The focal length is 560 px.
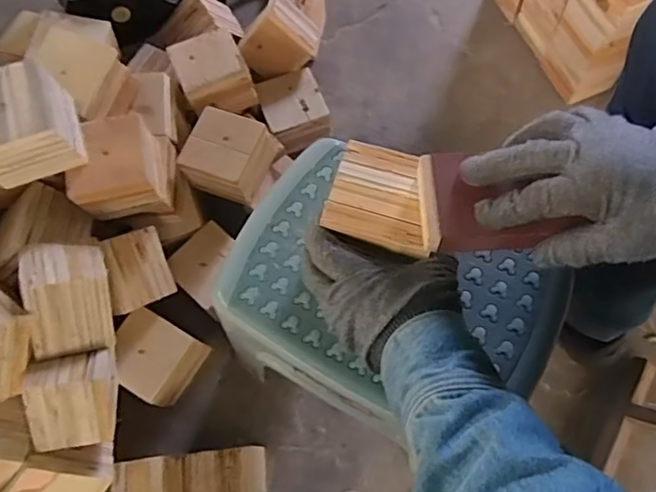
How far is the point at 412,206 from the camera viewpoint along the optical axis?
0.454 meters

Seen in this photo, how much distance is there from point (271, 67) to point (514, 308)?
1.902ft

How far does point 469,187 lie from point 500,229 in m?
0.040

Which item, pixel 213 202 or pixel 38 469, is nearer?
pixel 38 469

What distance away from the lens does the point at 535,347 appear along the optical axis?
19.20 inches

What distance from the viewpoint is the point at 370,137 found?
932 millimetres

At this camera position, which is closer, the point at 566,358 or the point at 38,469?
the point at 38,469

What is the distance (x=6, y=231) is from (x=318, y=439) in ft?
1.537

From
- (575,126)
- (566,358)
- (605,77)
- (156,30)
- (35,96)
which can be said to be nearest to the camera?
(575,126)

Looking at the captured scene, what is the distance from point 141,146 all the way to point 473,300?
1.426 ft

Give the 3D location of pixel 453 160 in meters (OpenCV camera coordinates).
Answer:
(0.097, -0.066, 0.426)

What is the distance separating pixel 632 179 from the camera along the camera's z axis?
1.139 feet

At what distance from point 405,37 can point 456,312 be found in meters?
0.734

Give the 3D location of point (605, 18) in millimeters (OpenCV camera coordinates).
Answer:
(402, -329, 776)

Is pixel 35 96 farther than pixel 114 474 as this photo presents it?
No

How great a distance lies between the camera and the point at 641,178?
1.133ft

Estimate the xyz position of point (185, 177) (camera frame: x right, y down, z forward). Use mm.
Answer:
(-198, -97, 807)

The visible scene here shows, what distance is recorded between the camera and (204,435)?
804 millimetres

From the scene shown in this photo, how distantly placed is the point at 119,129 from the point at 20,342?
10.26 inches

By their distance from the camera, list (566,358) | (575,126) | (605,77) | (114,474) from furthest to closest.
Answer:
1. (605,77)
2. (566,358)
3. (114,474)
4. (575,126)

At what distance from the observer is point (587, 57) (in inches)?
33.20

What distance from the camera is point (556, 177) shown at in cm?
37.7

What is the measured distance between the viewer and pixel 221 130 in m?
0.770
